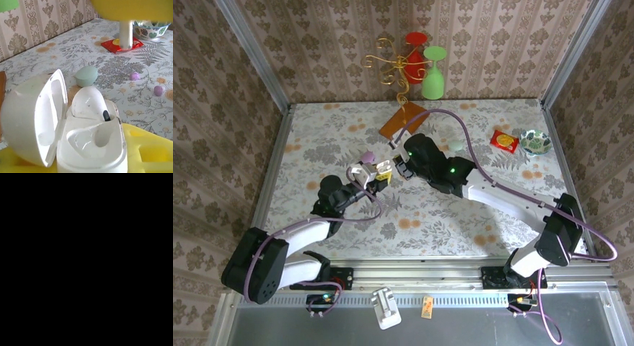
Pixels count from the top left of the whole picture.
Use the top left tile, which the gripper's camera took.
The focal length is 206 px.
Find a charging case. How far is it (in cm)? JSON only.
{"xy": [89, 144], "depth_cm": 6.1}
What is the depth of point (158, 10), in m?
0.077
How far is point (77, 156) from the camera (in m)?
0.054
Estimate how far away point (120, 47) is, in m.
0.584
